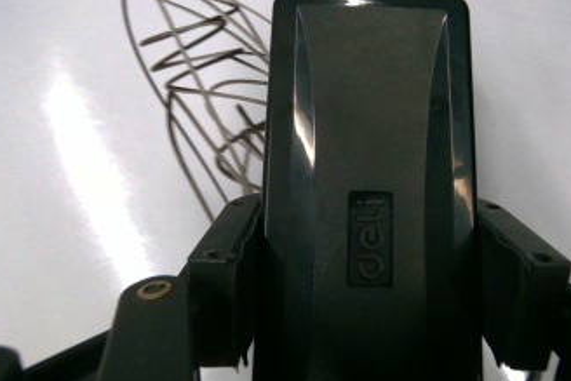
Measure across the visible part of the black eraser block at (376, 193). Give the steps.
Real span ≈ 4.3 cm
Opposite edges: (263, 193), (474, 193)
Span in pixels = 474 - 263 = 211 px
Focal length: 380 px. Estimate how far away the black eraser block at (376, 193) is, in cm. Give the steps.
Depth = focal length × real span / span in pixels = 380 × 4.3 / 211 = 7.7 cm
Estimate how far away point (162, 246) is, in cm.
10.8
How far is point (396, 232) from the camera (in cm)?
7.3
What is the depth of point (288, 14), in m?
0.08
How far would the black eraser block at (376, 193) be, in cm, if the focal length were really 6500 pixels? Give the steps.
Depth = focal length × real span / span in pixels = 6500 × 4.3 / 211 = 132.5 cm
